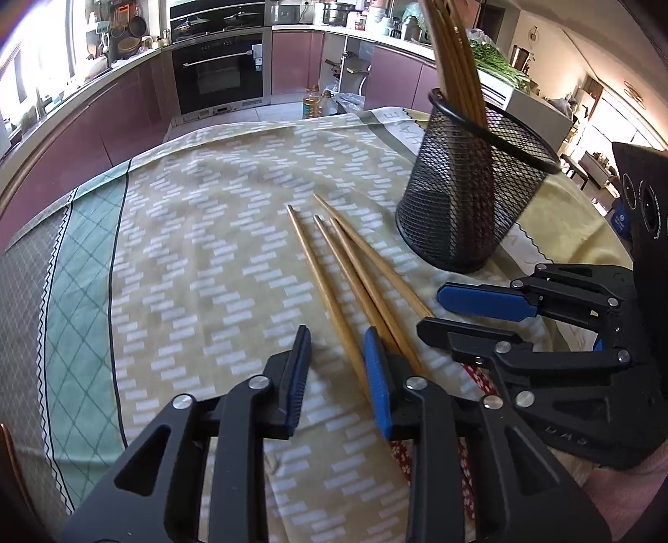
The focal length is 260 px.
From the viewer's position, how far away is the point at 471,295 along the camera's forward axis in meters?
0.13

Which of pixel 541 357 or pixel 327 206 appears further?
pixel 327 206

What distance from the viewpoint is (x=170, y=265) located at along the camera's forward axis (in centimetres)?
14.1

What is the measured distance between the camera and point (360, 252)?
162 millimetres

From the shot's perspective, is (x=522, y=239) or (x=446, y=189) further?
(x=522, y=239)

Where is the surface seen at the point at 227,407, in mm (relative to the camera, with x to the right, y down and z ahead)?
(-32, 41, 64)

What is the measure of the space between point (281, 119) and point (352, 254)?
80.32 inches

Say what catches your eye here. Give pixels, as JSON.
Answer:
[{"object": "pink sleeve", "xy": [626, 497]}]

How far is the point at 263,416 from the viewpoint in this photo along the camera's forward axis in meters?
0.07

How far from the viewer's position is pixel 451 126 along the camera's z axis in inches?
4.02

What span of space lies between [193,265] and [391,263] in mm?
125

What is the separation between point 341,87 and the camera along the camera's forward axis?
4.647 ft

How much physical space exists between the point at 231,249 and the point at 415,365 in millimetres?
127

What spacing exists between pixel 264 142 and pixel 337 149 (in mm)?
72

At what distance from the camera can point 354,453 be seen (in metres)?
0.10

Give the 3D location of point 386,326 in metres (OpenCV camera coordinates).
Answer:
(0.027, 0.030, 0.133)

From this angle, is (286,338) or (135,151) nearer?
(286,338)

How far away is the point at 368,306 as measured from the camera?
0.14m
